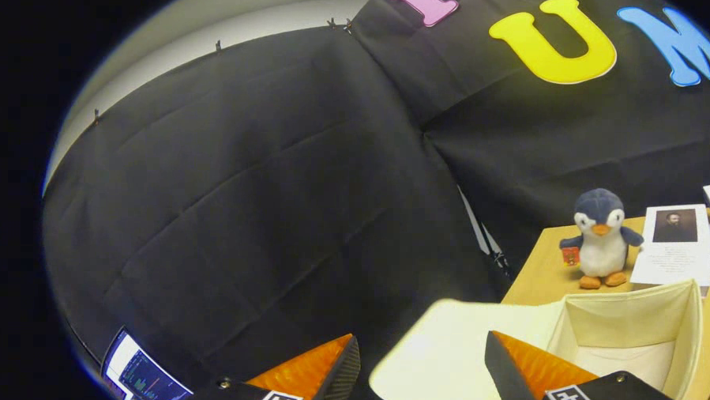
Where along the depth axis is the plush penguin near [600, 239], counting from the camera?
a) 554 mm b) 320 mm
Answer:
b)
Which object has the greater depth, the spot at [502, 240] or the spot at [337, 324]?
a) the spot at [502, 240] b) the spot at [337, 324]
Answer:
a)
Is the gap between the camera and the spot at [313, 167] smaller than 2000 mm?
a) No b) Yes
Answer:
b)
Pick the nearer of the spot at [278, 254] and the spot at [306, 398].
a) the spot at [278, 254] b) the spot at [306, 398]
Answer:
b)
